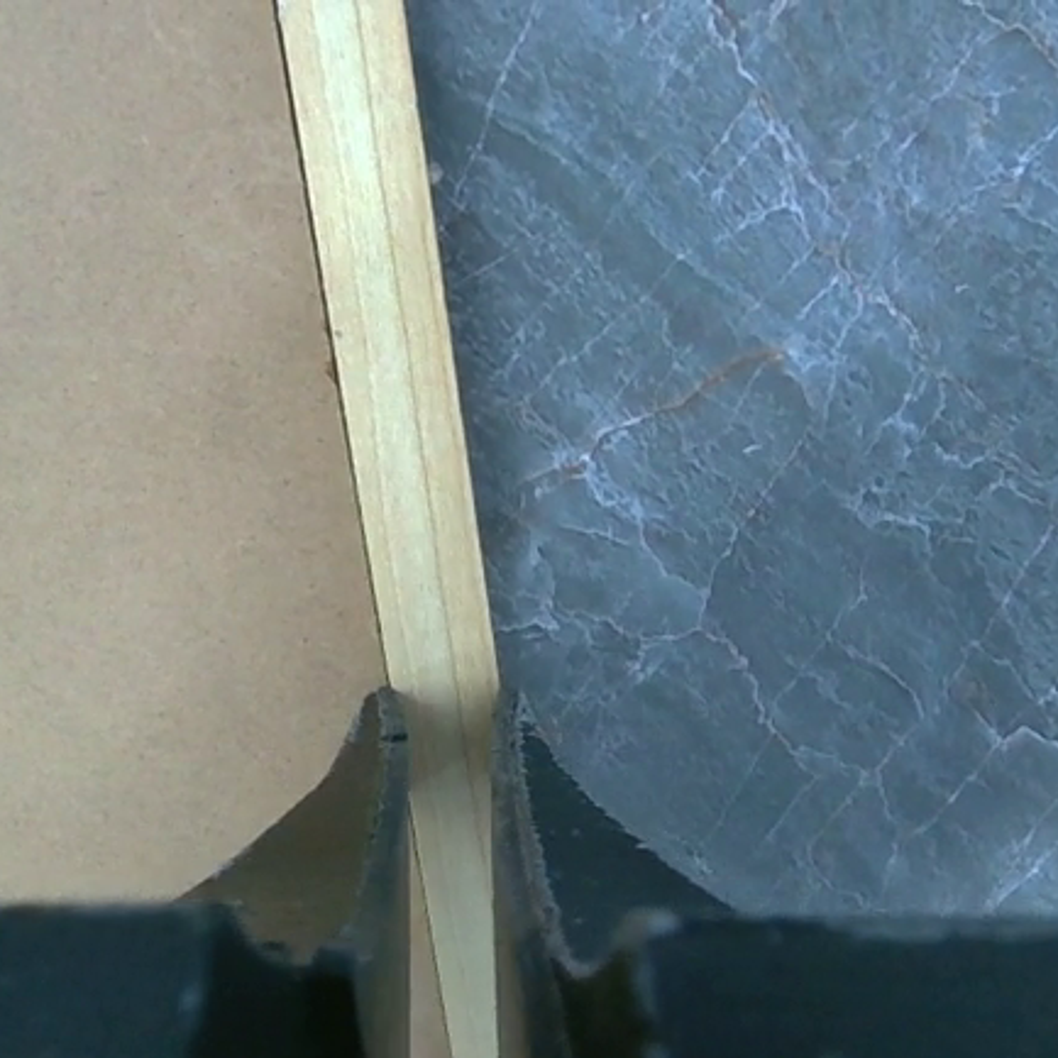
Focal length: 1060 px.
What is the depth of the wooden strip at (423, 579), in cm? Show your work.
Real span ≈ 1.4 cm
Opposite edges: (376, 587), (482, 571)
Span in pixels = √((482 - 376)² + (587 - 571)²) = 107 px
Depth = focal length × real span / span in pixels = 1060 × 1.4 / 107 = 13.9 cm
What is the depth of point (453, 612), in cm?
14.0
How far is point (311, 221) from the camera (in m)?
0.136
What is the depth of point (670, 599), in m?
0.163
